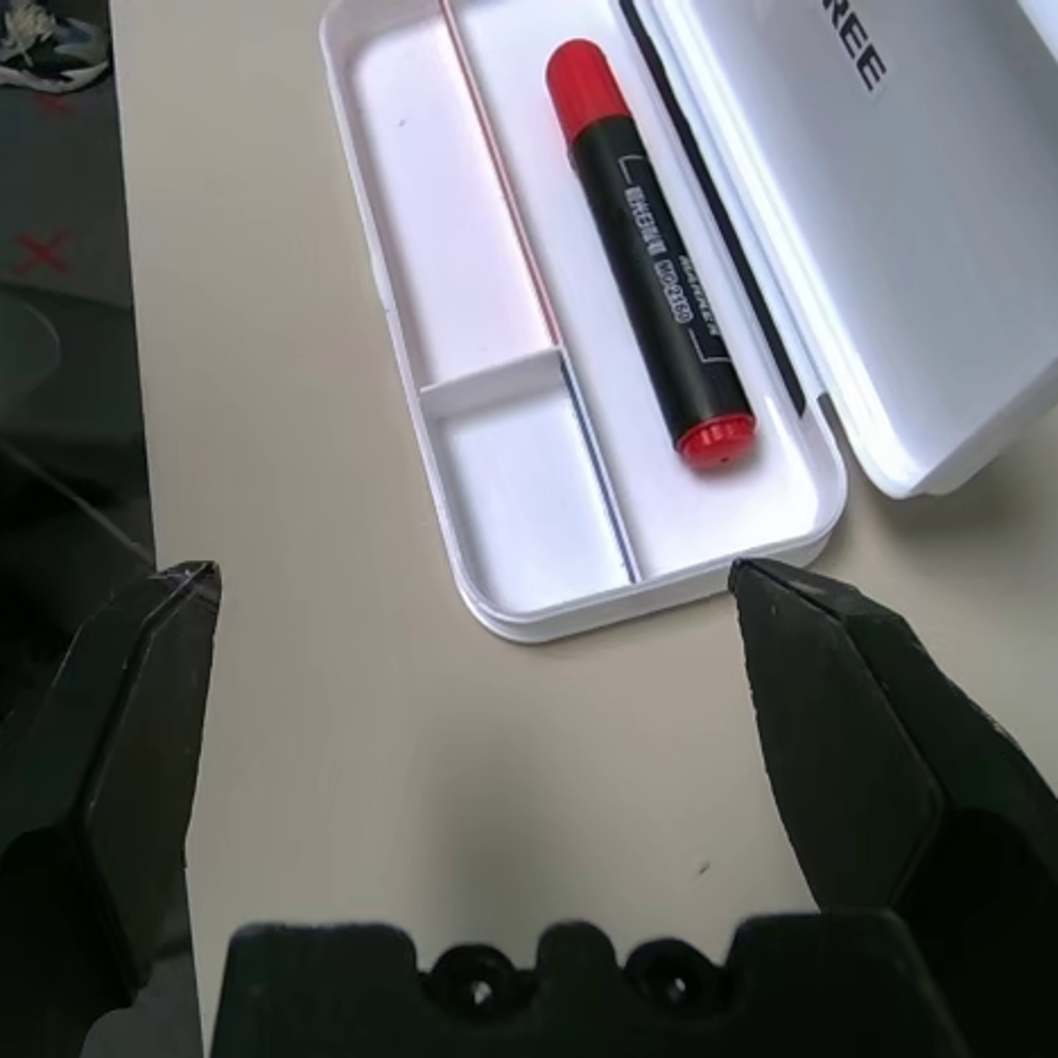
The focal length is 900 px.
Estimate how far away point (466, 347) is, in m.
0.224
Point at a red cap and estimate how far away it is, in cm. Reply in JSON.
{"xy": [579, 73], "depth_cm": 22.9}
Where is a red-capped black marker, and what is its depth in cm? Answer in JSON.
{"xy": [708, 417], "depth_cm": 19.2}
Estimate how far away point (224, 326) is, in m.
0.246
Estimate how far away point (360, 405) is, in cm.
22.9
